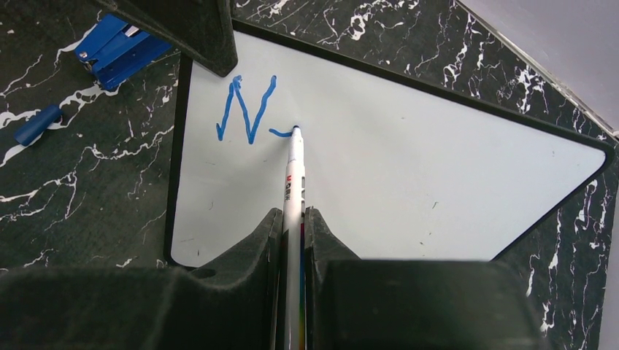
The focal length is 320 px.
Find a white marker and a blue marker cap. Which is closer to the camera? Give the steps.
White marker: pixel (293, 182), depth: about 15.3 cm
Blue marker cap: pixel (38, 124), depth: about 26.7 cm
Compare the depths: 15.3 < 26.7
Closer: white marker
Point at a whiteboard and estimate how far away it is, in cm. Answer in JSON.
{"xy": [409, 168], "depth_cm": 21.4}
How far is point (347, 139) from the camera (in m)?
0.195
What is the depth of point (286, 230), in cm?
13.5
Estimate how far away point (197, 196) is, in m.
0.219
